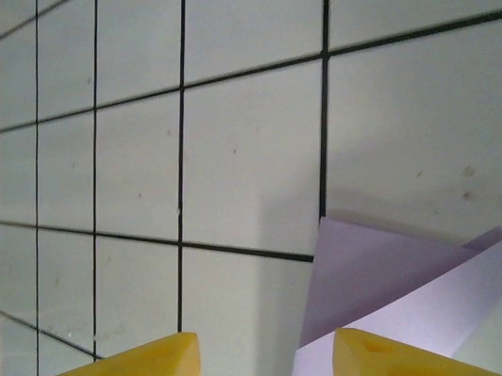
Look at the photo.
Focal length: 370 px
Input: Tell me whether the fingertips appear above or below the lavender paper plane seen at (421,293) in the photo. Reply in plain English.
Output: The fingertips appear below the lavender paper plane seen at (421,293) in the photo.
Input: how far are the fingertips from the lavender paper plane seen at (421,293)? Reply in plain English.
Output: The distance separating the lavender paper plane seen at (421,293) from the fingertips is 93 millimetres.
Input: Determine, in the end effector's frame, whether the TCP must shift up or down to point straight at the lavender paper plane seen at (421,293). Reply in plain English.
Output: For pointing at the lavender paper plane seen at (421,293), the required vertical shift in the gripper's own frame is down.
